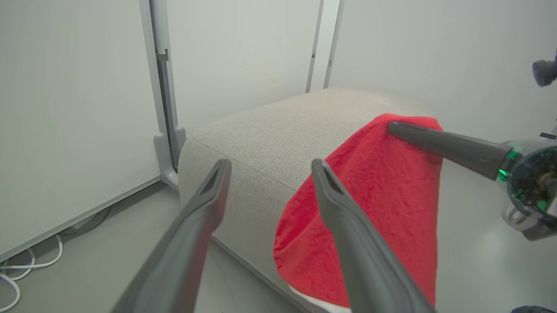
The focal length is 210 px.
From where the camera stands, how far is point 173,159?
2.721 feet

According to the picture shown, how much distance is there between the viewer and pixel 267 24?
98.6cm

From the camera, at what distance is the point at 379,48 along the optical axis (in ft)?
4.10

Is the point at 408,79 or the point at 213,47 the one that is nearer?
the point at 213,47

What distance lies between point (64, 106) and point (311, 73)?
1388mm

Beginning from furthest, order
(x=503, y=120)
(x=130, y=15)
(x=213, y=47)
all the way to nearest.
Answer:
(x=503, y=120) → (x=213, y=47) → (x=130, y=15)

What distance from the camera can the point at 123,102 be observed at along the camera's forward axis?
59.4cm

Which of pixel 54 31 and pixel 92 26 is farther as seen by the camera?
pixel 92 26

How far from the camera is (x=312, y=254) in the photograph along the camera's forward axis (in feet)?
0.71

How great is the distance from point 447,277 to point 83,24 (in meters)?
1.16

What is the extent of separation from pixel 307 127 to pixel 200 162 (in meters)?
0.27

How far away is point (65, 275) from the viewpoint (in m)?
0.51

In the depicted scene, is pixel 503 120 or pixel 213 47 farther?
pixel 503 120

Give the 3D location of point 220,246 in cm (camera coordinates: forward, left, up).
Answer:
(63.2, 17.4, -28.7)

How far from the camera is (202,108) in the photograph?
0.85 meters

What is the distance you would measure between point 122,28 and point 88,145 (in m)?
0.33

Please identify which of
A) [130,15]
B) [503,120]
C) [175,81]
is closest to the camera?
[130,15]

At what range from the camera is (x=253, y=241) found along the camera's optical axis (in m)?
0.43

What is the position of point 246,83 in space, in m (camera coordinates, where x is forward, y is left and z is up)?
(1.011, 0.154, 0.325)

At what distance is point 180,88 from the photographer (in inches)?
28.97

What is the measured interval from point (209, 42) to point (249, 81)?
29.2cm

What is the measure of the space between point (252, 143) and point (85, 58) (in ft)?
1.51

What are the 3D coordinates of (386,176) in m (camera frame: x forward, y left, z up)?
(0.179, -0.092, -0.021)
